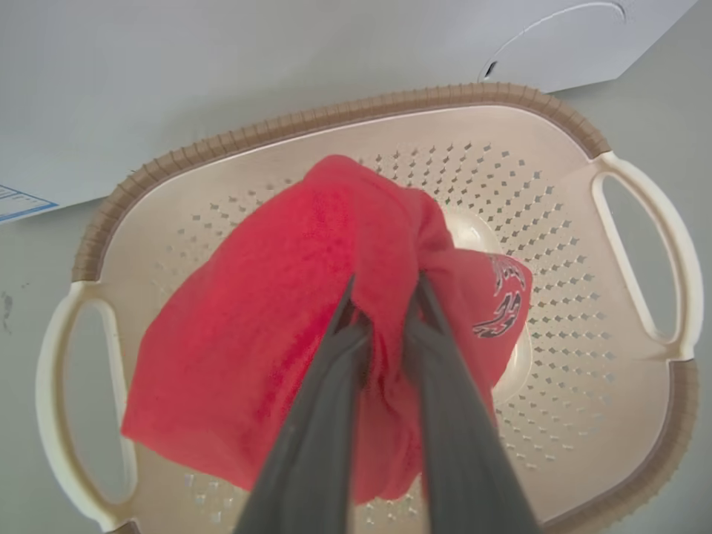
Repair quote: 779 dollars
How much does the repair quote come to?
The repair quote comes to 779 dollars.
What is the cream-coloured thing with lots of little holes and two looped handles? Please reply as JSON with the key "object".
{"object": "laundry basket"}
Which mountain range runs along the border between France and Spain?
The Pyrenees
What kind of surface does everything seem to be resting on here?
Everything seems to rest on a plain grey surface.
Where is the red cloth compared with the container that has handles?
The red cloth is being held over the container, partly inside it.
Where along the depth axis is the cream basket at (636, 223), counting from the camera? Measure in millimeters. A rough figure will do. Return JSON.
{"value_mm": 336}
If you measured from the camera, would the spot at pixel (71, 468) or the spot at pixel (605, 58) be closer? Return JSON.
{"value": "spot at pixel (71, 468)"}
